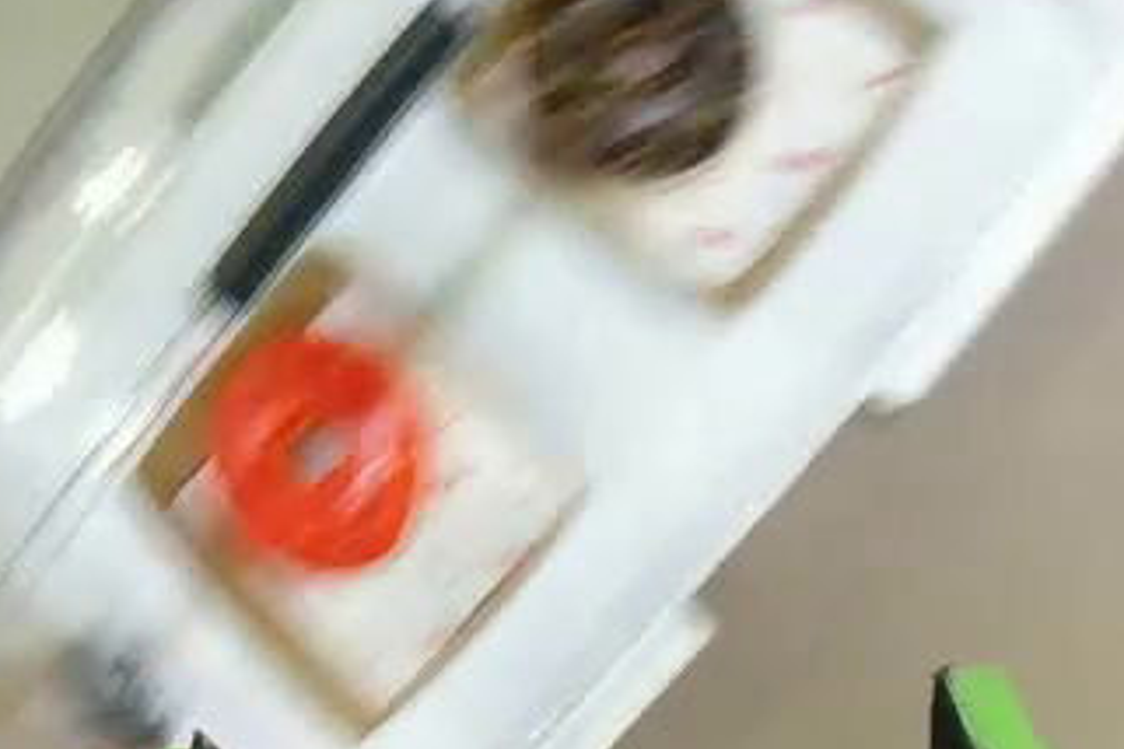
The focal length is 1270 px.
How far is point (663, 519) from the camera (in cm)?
45.7
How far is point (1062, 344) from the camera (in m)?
0.42
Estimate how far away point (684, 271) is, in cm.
46.3
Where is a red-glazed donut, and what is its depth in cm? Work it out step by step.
Pixel: (320, 421)
Edges: (291, 559), (345, 342)
Span in pixels = sqrt((345 - 291)^2 + (559 - 342)^2) = 224 px
Physical span ≈ 8.6 cm
Depth = focal length * physical span / span in pixels = 1270 * 8.6 / 224 = 48.8 cm
